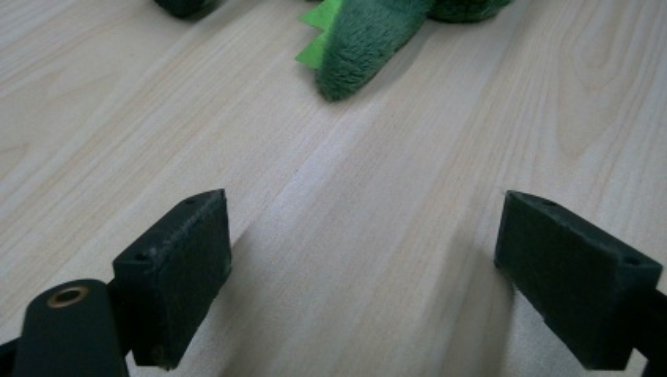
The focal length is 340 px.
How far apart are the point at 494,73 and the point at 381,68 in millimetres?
47

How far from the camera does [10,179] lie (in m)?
0.12

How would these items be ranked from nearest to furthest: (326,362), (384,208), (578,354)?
(578,354), (326,362), (384,208)

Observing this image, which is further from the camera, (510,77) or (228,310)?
(510,77)

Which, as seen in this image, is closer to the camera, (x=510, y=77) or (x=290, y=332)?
(x=290, y=332)

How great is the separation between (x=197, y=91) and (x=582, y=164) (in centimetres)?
14.6

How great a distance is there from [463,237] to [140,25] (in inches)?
6.41

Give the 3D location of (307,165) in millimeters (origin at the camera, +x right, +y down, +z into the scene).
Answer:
(-9, -8, 119)

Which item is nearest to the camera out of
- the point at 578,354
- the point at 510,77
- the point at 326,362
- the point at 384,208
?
the point at 578,354

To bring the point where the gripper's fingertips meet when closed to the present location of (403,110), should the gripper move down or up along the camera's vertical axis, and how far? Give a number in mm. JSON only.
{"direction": "up", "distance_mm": 37}

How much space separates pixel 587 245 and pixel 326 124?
8.9cm

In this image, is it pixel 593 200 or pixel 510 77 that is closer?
pixel 593 200

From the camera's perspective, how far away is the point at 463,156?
0.12 metres

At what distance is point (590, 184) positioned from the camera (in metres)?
0.12

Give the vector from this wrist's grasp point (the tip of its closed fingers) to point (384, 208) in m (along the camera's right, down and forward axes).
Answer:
(0.007, -0.001, -0.002)

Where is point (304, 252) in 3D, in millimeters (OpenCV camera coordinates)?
(-9, 19, 105)

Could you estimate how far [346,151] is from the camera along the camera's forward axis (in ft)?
0.40

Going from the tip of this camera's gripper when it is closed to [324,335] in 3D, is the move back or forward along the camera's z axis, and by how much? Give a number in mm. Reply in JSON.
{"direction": "back", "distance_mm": 20}

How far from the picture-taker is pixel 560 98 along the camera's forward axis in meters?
0.13

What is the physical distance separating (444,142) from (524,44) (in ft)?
0.22

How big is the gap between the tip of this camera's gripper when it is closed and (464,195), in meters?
0.03

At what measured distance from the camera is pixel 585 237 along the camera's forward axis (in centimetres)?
6.2

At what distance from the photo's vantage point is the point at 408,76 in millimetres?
139

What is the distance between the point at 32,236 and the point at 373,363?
4.38 inches

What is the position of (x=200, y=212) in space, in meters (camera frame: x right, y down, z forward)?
(-0.029, 0.005, 0.074)

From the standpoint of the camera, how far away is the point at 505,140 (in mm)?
124

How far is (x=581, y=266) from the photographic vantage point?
0.208 ft
